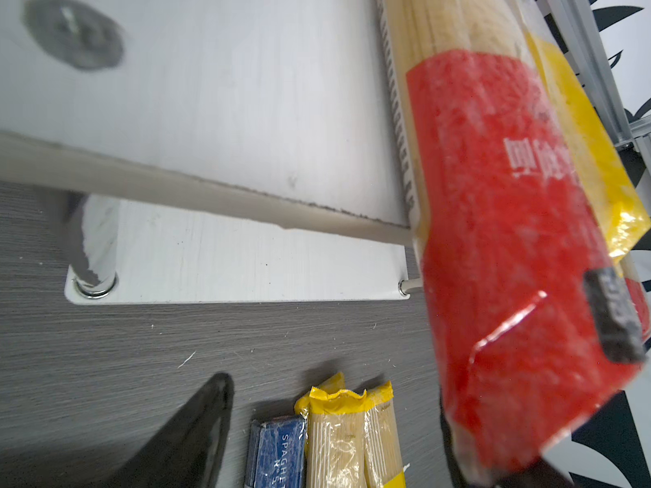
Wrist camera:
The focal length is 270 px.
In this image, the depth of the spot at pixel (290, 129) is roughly 6.7cm.
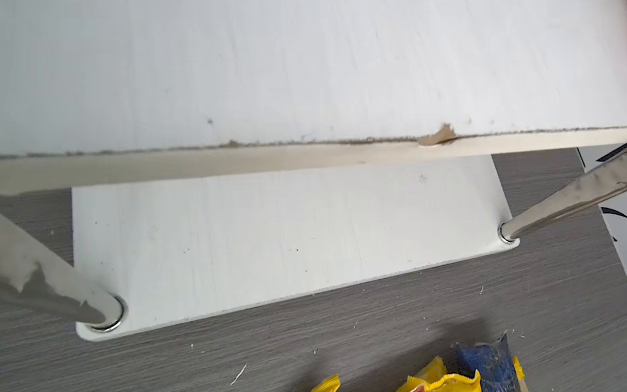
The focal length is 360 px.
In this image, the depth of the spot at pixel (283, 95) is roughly 11.9cm.
